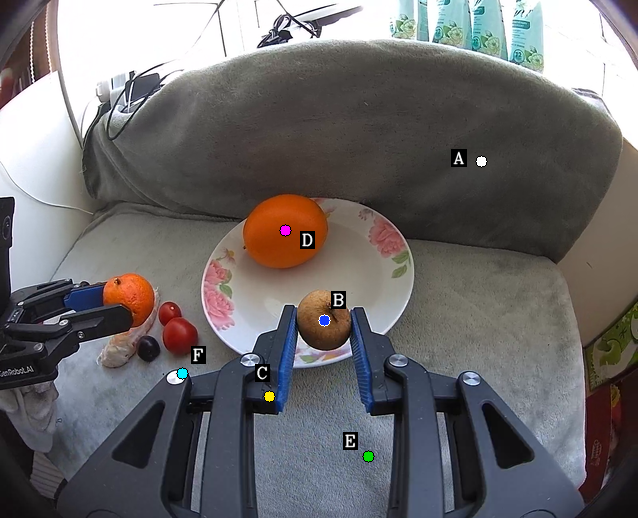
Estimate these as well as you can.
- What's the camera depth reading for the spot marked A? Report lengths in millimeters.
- 163 millimeters.
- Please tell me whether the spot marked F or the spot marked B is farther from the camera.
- The spot marked B.
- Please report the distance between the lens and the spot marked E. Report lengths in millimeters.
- 115 millimeters.
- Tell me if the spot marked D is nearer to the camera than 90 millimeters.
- Nope.
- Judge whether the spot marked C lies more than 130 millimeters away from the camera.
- Nope.
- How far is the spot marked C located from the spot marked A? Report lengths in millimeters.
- 216 millimeters.
